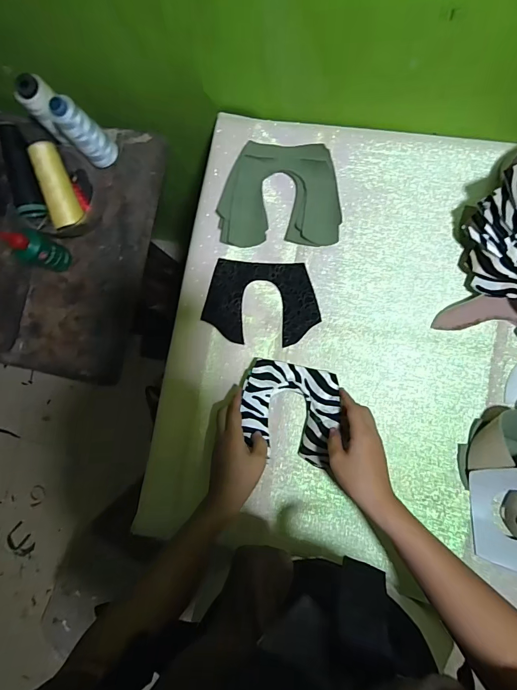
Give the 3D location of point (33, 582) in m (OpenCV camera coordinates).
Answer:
(-0.772, 0.815, 1.285)

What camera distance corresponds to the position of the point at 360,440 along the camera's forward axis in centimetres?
42.9

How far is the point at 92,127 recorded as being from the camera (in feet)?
1.659

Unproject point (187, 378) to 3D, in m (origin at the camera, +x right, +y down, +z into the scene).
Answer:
(-0.100, 0.048, 0.530)

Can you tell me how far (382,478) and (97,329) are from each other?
0.451 meters

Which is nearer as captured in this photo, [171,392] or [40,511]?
[171,392]

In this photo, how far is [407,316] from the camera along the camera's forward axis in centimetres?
50.1

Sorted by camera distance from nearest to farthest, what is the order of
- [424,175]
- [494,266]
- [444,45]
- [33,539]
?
[444,45] → [494,266] → [424,175] → [33,539]

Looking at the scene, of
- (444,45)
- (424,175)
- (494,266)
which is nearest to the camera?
(444,45)

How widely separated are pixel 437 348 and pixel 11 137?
2.082 feet

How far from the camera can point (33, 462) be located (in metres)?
1.340

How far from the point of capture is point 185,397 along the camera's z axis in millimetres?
531

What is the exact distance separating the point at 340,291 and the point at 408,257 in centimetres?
10.0

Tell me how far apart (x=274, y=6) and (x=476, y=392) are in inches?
19.31

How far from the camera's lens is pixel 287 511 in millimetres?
506

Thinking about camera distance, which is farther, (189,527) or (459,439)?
(459,439)

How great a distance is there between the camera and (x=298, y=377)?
1.671ft

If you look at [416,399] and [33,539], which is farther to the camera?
[33,539]

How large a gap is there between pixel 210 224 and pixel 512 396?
45.9cm

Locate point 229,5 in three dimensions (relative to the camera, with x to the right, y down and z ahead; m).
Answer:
(-0.030, -0.347, 0.382)

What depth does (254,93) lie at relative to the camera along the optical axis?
0.493 meters

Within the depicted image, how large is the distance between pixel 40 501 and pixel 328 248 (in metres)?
1.353

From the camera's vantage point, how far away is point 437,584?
36.0 centimetres
